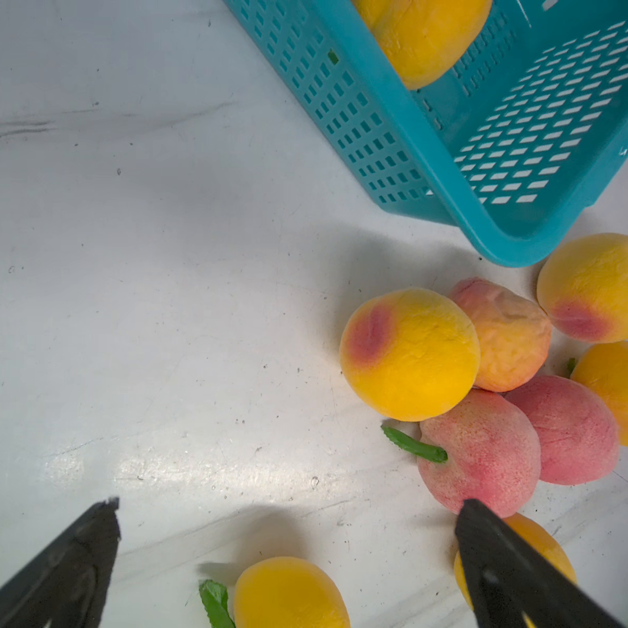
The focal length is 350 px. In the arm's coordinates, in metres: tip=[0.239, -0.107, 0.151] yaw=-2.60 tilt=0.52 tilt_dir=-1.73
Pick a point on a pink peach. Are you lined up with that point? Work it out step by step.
Pink peach: at (486, 435)
Spot straight below the gripper: (203, 384)
Offset right in the image ≈ 0.162 m
Offset up in the image ≈ -0.028 m
Image right, in the arm's axes = (cos(yaw), sin(yaw)) = (cos(-2.60), sin(-2.60)) = (-0.857, -0.516)
Image up, in the arm's axes = (-sin(yaw), cos(yaw)) = (0.516, -0.857)
Move = offset right × image right + offset up × image up = 0.162 × (-0.857, -0.516) + (-0.028) × (0.516, -0.857) = (-0.153, -0.060) m
New position = tip + move = (0.239, -0.107) + (-0.153, -0.060) = (0.086, -0.167) m
Length of the move = √((-0.153)² + (-0.060)²) = 0.164 m
Lined up (within 0.02 m)? 0.164 ≥ 0.02, so no
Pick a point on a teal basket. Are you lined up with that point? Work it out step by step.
Teal basket: at (493, 151)
Spot straight below the gripper: (203, 384)
Offset right in the image ≈ 0.182 m
Offset up in the image ≈ 0.139 m
Image right, in the arm's axes = (cos(yaw), sin(yaw)) = (cos(-2.60), sin(-2.60)) = (-0.857, -0.516)
Image up, in the arm's axes = (-sin(yaw), cos(yaw)) = (0.516, -0.857)
Move = offset right × image right + offset up × image up = 0.182 × (-0.857, -0.516) + 0.139 × (0.516, -0.857) = (-0.084, -0.213) m
New position = tip + move = (0.239, -0.107) + (-0.084, -0.213) = (0.155, -0.320) m
Length of the move = √((-0.084)² + (-0.213)²) = 0.229 m
Lined up (within 0.02 m)? 0.229 ≥ 0.02, so no
